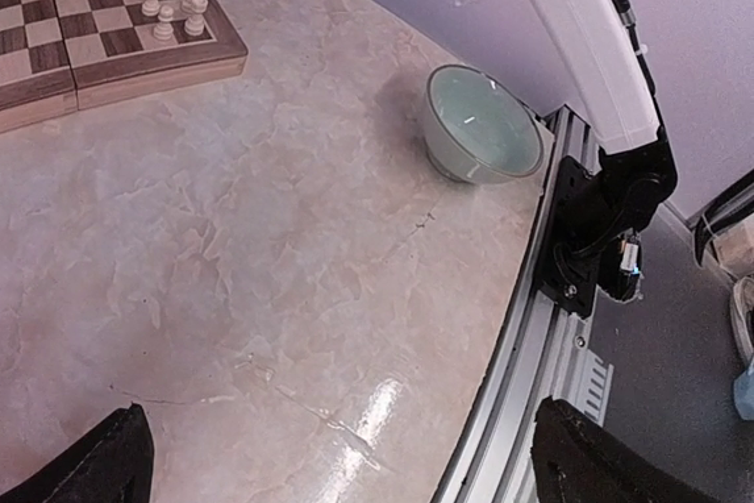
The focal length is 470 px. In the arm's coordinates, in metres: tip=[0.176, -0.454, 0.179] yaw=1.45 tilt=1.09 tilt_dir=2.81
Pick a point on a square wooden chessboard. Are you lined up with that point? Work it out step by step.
Square wooden chessboard: at (33, 33)
Spot straight below the gripper: (228, 463)
Error right in the image ≈ -0.196 m
Error up in the image ≈ 0.269 m
Image right, in the arm's axes = (cos(yaw), sin(yaw)) = (cos(1.45), sin(1.45)) = (0.121, 0.993)
Image up, in the arm's axes = (-sin(yaw), cos(yaw)) = (-0.993, 0.121)
Move = error right × image right + error up × image up = -0.196 × (0.121, 0.993) + 0.269 × (-0.993, 0.121) = (-0.291, -0.162) m
Target = tip + move = (0.176, -0.454) + (-0.291, -0.162) = (-0.115, -0.616) m
Distance to move = √((-0.291)² + (-0.162)²) = 0.333 m
Lined up (within 0.02 m)? 0.333 ≥ 0.02, so no
